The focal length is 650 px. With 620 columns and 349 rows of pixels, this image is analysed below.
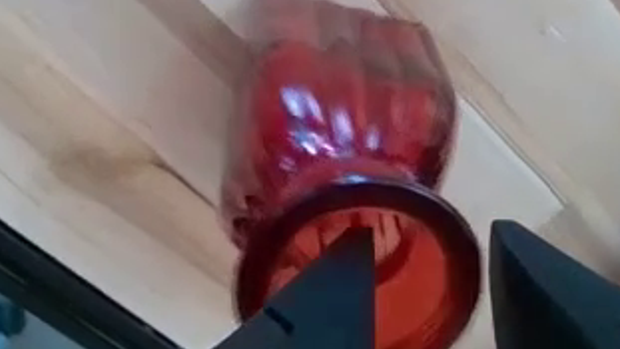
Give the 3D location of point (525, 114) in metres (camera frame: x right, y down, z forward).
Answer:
(0.070, -0.019, 0.202)

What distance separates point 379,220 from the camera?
11.1cm

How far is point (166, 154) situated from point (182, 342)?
70mm

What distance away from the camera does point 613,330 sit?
6.7 centimetres

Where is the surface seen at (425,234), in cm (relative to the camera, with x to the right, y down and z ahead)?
(2.0, 1.0, 10.8)

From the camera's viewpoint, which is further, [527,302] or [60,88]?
[60,88]

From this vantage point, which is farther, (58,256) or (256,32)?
(58,256)

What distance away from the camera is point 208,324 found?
0.757ft

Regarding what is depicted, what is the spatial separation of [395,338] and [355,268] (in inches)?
1.18

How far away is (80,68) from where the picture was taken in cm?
19.3

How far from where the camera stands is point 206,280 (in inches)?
8.81

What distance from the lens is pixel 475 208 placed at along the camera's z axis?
215 mm

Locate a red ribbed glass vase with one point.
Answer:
(339,188)

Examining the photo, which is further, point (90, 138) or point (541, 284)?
point (90, 138)

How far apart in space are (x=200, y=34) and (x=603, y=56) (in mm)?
124

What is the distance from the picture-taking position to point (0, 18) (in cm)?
18.7

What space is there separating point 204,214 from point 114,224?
1.12 inches

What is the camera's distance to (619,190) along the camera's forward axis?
21.4 centimetres
